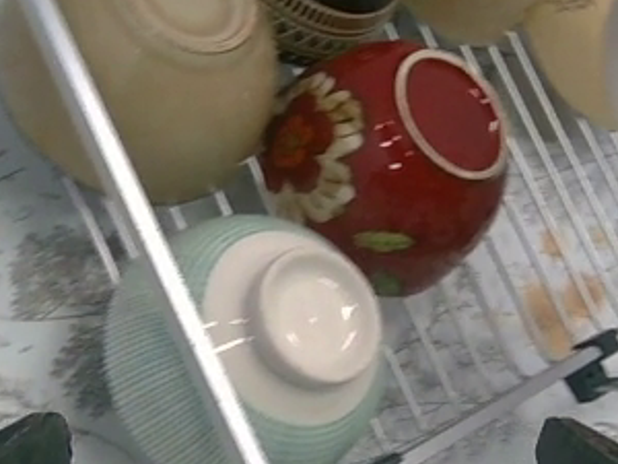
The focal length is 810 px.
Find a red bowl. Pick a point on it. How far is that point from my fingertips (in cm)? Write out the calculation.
Where the fingertips would meet: pixel (301, 433), depth ≈ 14.9 cm
Red bowl: pixel (382, 147), depth ≈ 31.3 cm
Ahead = object depth - fingertip depth = 31.3 - 14.9 = 16.4 cm
Right of the fingertips ≈ 3.0 cm
Down from the fingertips ≈ -9.1 cm
Total distance = √(ahead² + right² + down²) = √(16.4² + 3.0² + (-9.1)²) = 19.0 cm
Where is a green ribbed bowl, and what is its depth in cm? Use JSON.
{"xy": [157, 401], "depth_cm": 27.1}
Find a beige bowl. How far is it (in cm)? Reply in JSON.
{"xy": [565, 23], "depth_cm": 45.6}
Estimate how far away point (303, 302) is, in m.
0.270
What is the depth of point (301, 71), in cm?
37.9
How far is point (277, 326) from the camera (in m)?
0.261
